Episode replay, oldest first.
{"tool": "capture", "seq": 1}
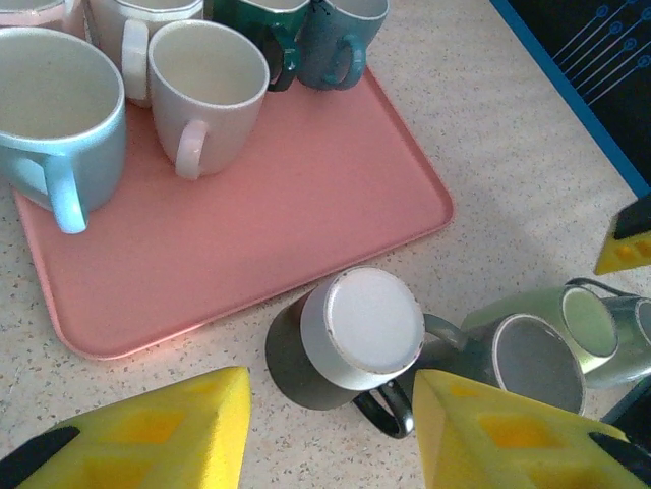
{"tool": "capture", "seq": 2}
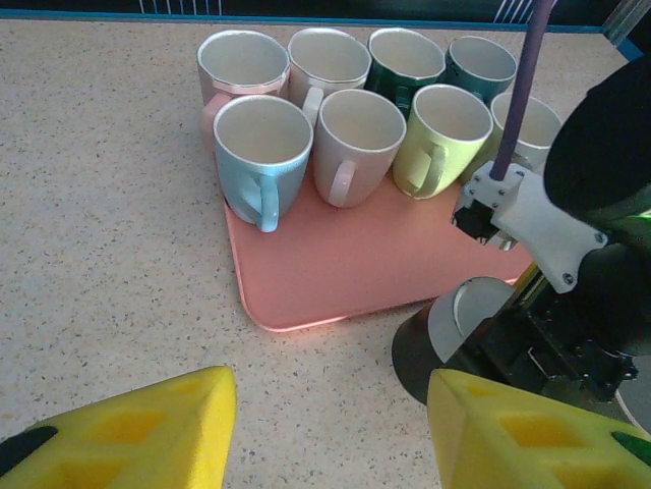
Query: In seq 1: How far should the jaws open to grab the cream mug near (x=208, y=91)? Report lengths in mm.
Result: The width across the cream mug near (x=208, y=91) works out to 75 millimetres.
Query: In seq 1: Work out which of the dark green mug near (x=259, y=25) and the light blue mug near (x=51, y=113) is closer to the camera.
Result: Of the light blue mug near (x=51, y=113) and the dark green mug near (x=259, y=25), the one nearer the lens is the light blue mug.
